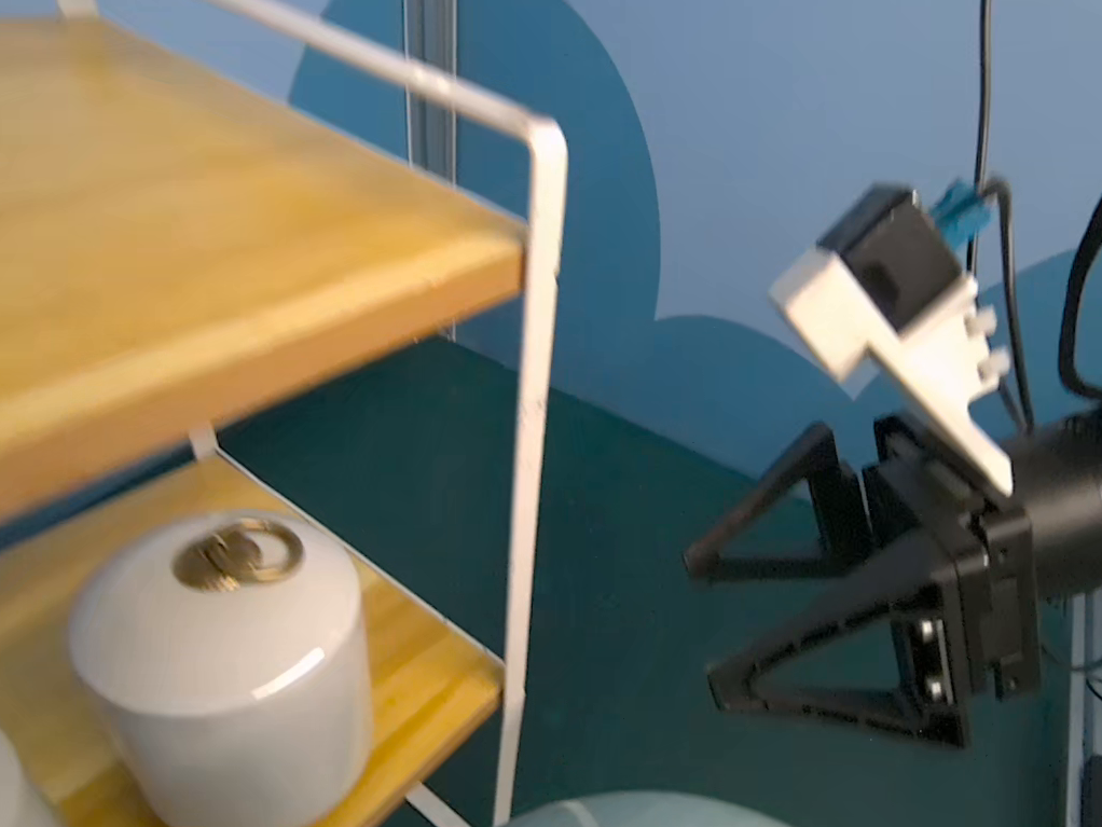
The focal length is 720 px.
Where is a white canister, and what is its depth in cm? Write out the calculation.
Pixel: (219, 631)
Opposite edges: (166, 527), (323, 815)
Size in pixels = sqrt((323 - 166)**2 + (815 - 527)**2) = 328 px
Physical size ~ 9.4 cm
Distance = focal length * physical size / size in pixels = 720 * 9.4 / 328 = 20.6 cm
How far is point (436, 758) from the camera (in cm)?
27.0
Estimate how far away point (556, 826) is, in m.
0.076
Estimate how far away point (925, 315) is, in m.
0.207
